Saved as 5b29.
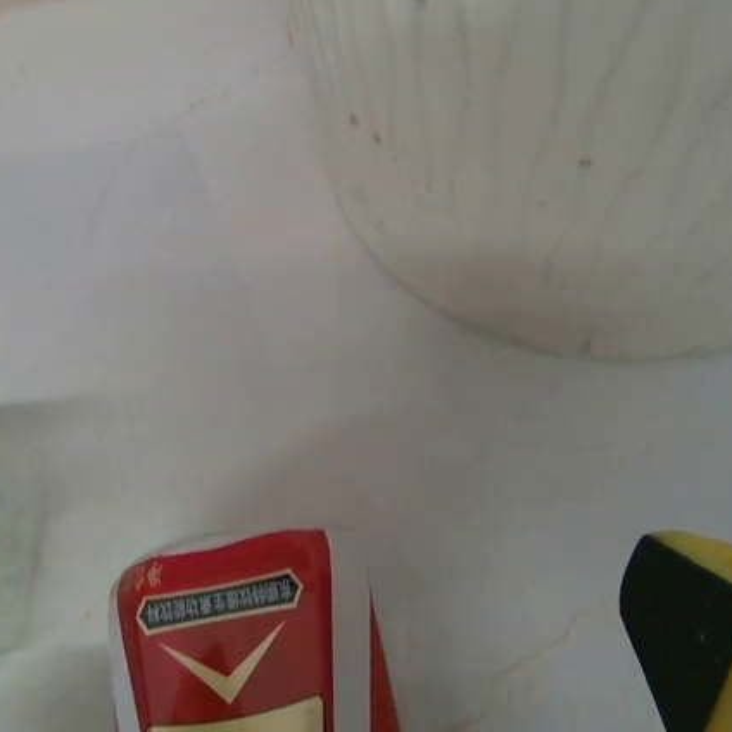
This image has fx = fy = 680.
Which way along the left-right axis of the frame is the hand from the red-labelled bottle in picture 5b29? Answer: Right.
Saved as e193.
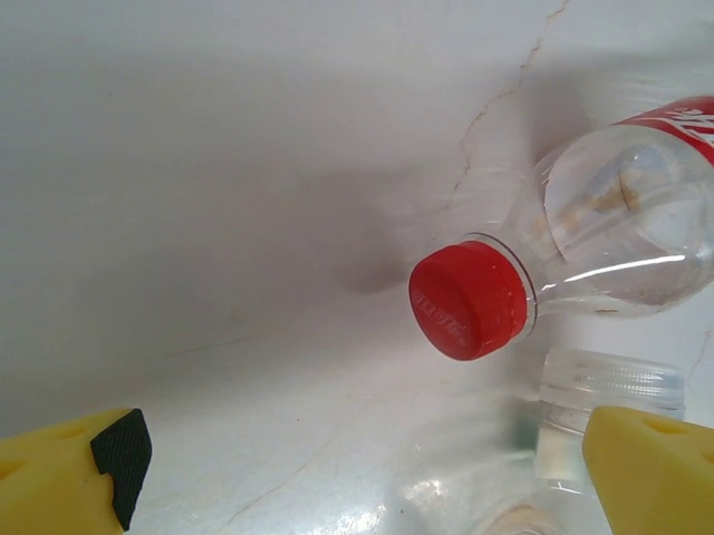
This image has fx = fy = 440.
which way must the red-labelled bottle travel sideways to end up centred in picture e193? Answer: Left.
